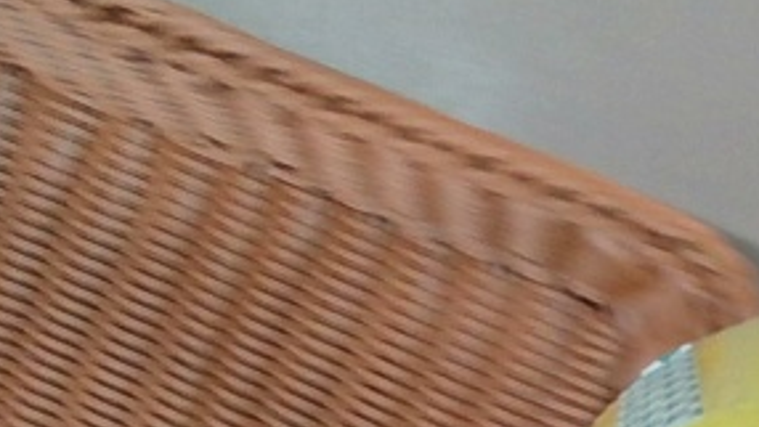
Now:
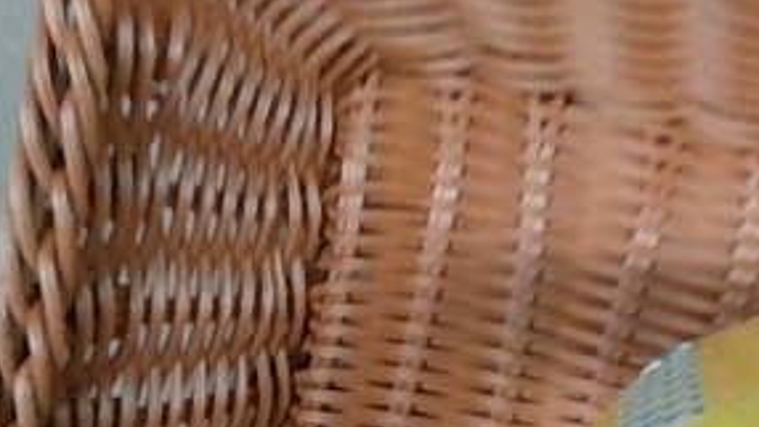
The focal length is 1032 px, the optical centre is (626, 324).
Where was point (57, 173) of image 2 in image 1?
out of view
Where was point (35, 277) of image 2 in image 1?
out of view
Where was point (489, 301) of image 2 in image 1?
out of view
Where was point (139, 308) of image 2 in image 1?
out of view
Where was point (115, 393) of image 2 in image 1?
out of view
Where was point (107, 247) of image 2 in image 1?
out of view
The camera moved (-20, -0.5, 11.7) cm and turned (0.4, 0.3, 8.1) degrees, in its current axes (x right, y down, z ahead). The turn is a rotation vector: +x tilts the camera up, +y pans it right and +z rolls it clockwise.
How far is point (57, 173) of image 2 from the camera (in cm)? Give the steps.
Same point in image 1: out of view, so can't triangulate
Depth by eye ~ 17.7 cm
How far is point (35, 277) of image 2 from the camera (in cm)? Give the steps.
Same point in image 1: out of view, so can't triangulate
Depth by eye ~ 17.8 cm
